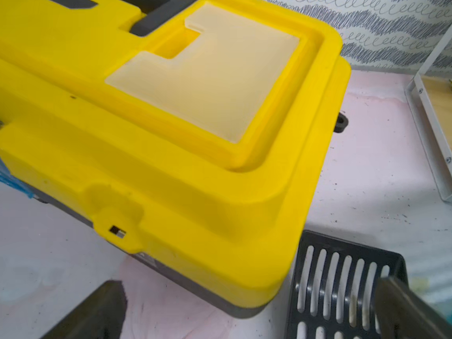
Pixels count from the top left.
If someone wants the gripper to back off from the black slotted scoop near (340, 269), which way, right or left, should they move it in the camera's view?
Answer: Left
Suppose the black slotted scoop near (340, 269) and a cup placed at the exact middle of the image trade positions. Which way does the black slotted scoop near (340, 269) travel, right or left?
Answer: Left
